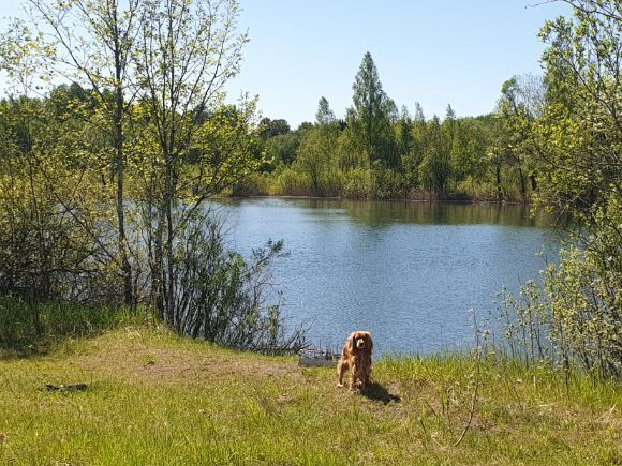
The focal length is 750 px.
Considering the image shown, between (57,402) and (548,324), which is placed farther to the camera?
(548,324)

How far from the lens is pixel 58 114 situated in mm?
15584

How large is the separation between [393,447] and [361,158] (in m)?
67.3

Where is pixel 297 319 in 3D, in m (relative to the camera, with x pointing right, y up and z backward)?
(-0.27, -1.99, -17.25)

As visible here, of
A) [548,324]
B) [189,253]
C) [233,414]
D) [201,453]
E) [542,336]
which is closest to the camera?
[201,453]

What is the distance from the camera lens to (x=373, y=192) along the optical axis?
70.6 metres

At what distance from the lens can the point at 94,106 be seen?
14.8m

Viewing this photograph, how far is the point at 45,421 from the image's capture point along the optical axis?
660 centimetres

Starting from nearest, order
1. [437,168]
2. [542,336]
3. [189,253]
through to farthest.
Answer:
[542,336] → [189,253] → [437,168]

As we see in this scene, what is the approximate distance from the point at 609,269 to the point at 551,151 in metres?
2.01

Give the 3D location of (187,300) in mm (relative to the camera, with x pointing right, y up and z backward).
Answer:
(-2311, -1300, -14686)

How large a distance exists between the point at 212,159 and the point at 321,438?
30.6 feet

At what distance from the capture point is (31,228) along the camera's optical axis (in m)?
14.9

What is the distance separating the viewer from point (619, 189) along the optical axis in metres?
8.89

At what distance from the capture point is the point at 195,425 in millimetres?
6584

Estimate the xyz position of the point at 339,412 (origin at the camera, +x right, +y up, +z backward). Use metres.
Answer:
(0.29, -1.75, -7.22)

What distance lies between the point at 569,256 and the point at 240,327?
24.2ft

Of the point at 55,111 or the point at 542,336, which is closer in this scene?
the point at 542,336

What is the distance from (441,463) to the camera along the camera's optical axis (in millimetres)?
5600

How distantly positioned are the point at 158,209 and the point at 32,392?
697 cm

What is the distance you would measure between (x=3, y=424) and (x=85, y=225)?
8.81 m

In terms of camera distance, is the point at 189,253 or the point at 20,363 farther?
the point at 189,253

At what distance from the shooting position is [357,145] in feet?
241
